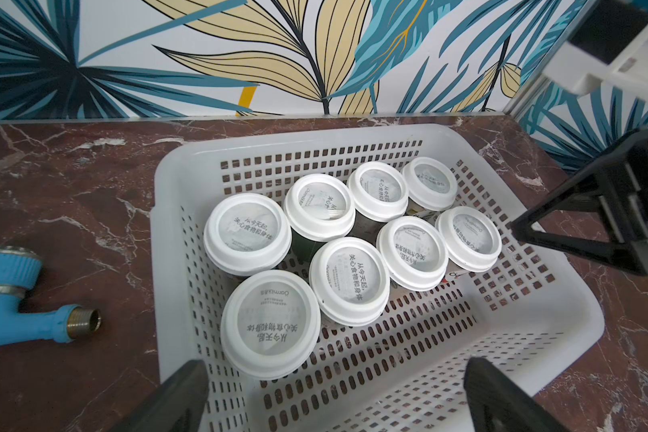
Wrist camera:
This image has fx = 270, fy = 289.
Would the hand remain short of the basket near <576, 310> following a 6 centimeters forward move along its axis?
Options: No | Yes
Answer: Yes
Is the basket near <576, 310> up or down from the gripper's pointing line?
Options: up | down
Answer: down
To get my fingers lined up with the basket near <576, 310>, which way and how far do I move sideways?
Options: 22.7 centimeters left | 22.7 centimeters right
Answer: 22.7 centimeters right
